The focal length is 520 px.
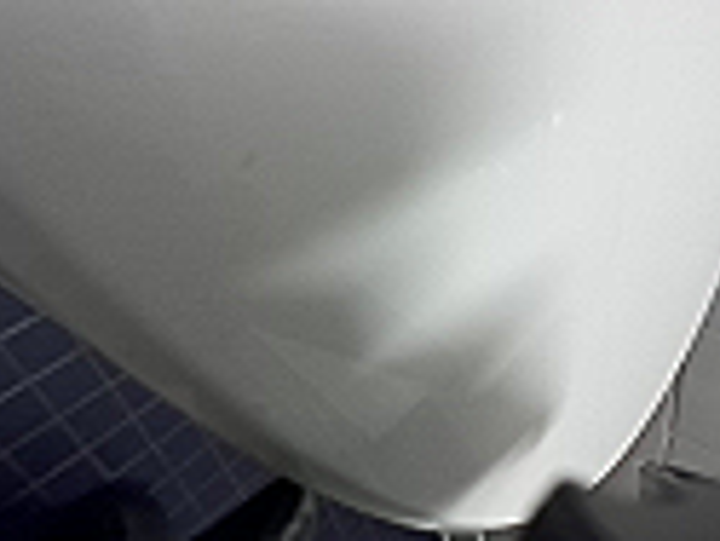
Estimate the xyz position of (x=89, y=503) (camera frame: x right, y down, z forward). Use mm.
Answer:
(-286, 248, 555)

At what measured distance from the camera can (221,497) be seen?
2.309ft

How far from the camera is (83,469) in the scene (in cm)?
56.4

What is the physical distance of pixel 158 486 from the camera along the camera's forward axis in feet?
2.08

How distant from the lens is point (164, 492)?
64.1 cm

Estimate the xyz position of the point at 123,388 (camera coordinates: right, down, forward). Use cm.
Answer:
(-25.6, 12.9, 57.2)

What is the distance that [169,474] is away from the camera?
25.19 inches

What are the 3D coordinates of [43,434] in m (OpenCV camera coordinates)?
(-0.316, 0.165, 0.528)

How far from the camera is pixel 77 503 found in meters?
0.56

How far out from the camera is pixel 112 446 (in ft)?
1.91

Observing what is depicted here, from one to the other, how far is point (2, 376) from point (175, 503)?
0.897 feet

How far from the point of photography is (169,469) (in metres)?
0.64

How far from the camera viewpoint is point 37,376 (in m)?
0.51
